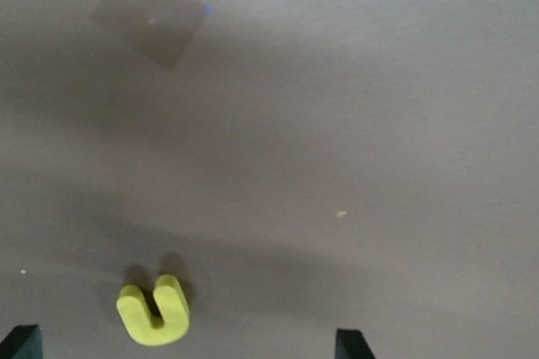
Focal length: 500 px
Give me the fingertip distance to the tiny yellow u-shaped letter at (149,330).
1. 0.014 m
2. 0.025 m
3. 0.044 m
2

